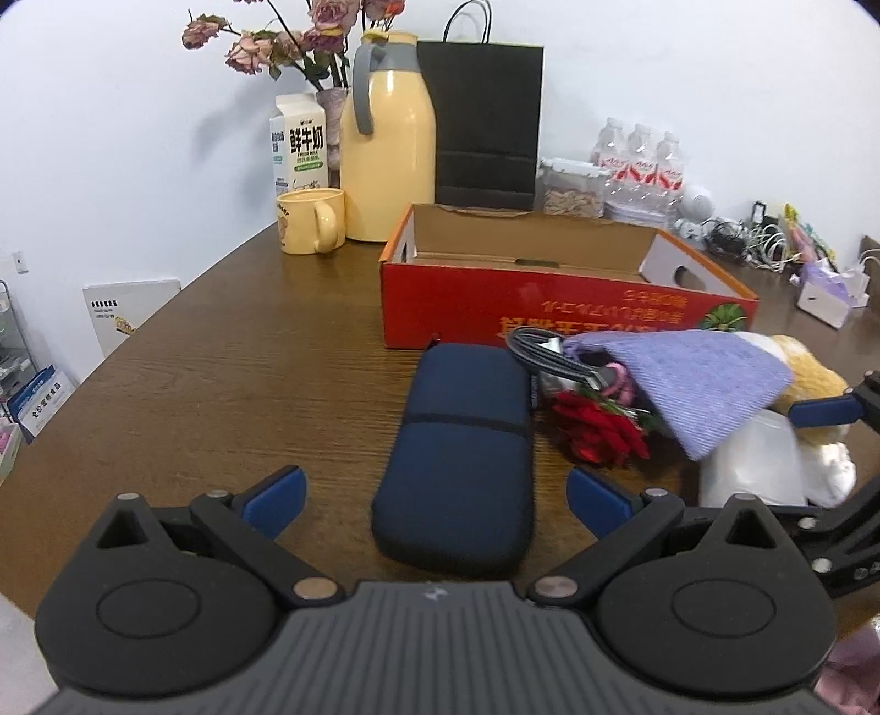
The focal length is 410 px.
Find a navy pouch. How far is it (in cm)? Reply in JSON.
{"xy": [454, 505], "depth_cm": 17.3}
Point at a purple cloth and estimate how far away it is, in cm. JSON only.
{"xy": [707, 383], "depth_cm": 19.3}
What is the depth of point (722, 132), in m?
0.615
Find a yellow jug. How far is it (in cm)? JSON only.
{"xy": [389, 125], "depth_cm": 47.3}
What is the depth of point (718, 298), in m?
0.279
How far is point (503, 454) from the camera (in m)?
0.191
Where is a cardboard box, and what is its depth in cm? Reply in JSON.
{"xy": [462, 274], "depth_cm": 28.2}
